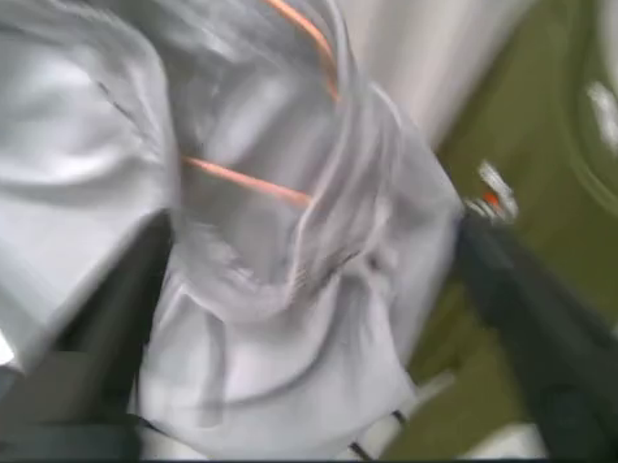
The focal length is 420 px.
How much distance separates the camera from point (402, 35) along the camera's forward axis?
1.183 metres

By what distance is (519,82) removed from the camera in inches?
19.80

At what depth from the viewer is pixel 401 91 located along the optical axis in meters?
1.280

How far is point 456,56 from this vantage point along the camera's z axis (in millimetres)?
1100
